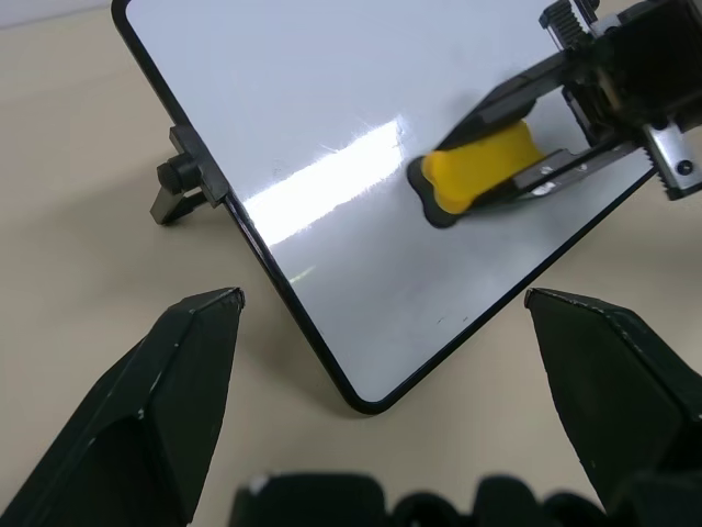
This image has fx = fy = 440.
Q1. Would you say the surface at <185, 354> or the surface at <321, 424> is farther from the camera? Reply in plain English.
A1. The surface at <321, 424> is more distant.

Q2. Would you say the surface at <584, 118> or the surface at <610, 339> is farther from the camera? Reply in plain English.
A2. The surface at <584, 118> is more distant.

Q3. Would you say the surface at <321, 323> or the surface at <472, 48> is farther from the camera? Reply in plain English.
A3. The surface at <472, 48> is more distant.

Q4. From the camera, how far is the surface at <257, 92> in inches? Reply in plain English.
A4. Roughly 7.1 in.

